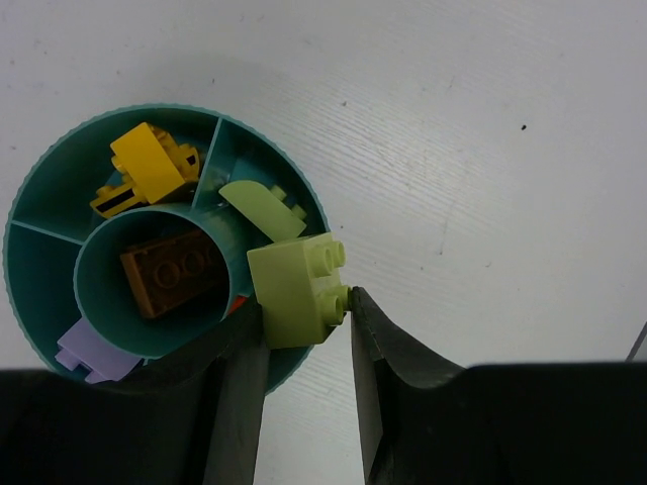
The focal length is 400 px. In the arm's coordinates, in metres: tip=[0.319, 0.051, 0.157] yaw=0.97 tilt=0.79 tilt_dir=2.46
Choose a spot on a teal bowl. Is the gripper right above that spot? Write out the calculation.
Teal bowl: pixel (35, 278)
Going straight down, the gripper lands at: (311, 296)
Offset right in the image ≈ -0.133 m
Offset up in the image ≈ 0.002 m
Image right, in the arm's axes = (cos(yaw), sin(yaw)) = (cos(0.97), sin(0.97)) = (0.565, 0.825)
Image up, in the arm's axes = (-sin(yaw), cos(yaw)) = (-0.825, 0.565)
Move = offset right × image right + offset up × image up = -0.133 × (0.565, 0.825) + 0.002 × (-0.825, 0.565) = (-0.077, -0.109) m
Target = tip + move = (0.319, 0.051) + (-0.077, -0.109) = (0.242, -0.058) m
Distance to move = √((-0.077)² + (-0.109)²) = 0.133 m
Lined up (within 0.02 m)? 0.133 ≥ 0.02, so no
